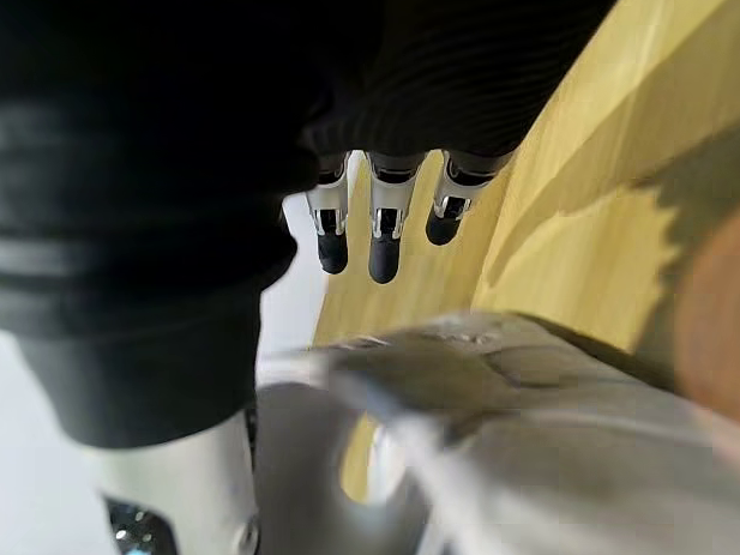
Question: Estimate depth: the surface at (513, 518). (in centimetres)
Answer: 6.2

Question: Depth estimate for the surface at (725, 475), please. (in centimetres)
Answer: 6.7

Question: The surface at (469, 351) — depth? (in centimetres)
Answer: 11.7

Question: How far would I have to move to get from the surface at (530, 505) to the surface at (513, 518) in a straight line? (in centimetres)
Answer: 0.8

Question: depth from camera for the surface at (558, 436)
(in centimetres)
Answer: 9.0

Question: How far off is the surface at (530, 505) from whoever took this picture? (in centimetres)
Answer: 6.8

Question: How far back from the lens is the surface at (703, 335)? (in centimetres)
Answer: 8.0

